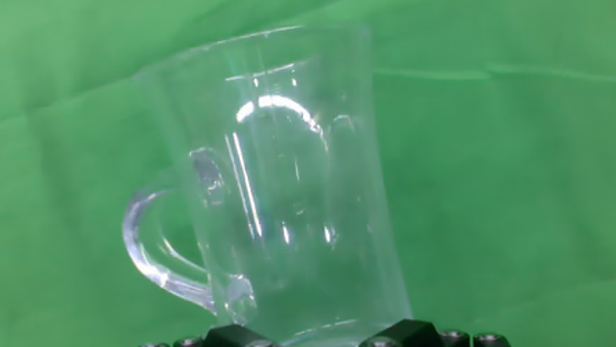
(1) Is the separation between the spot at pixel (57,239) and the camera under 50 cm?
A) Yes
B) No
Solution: A
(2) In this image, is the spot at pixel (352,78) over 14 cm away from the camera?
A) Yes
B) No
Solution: A
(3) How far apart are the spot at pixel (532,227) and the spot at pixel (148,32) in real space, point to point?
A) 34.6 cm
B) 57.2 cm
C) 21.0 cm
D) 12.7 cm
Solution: C
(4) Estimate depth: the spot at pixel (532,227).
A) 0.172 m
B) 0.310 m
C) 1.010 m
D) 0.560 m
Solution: B
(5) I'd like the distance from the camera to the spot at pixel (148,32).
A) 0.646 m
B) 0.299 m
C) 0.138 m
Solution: B
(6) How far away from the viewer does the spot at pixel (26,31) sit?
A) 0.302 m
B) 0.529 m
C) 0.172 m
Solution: A
